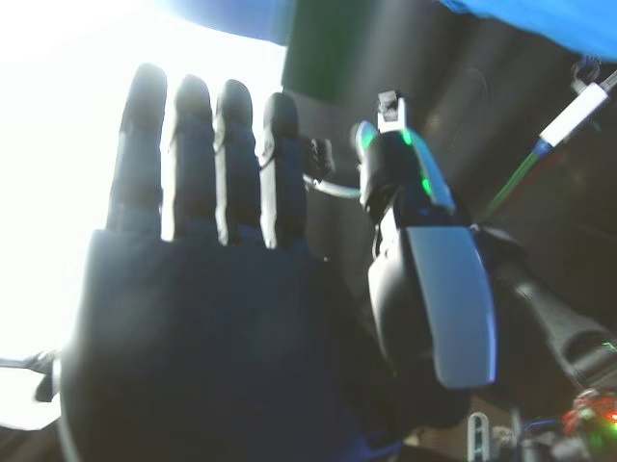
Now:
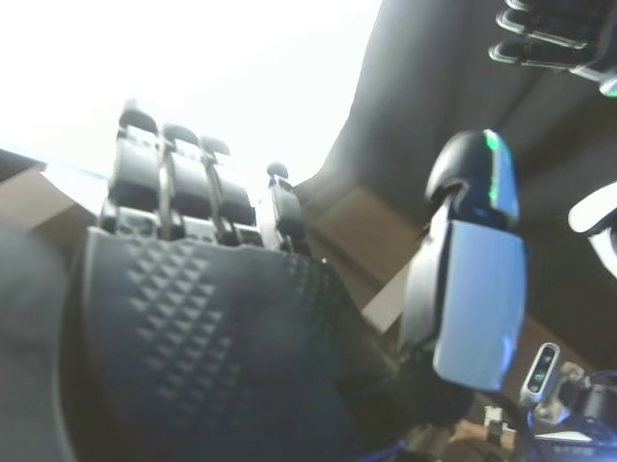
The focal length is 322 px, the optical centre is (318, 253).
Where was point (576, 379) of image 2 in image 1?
[508, 442]
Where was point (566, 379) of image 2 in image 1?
[501, 444]
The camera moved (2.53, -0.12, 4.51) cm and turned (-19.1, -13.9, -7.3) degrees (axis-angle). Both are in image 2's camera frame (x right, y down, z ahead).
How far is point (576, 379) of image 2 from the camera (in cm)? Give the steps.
Same point in image 1: (508, 442)
Lens distortion: too large to triangulate
Depth: about 38.9 cm
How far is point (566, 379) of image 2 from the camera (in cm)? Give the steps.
Same point in image 1: (501, 444)
Lens distortion: too large to triangulate
Depth: about 39.2 cm
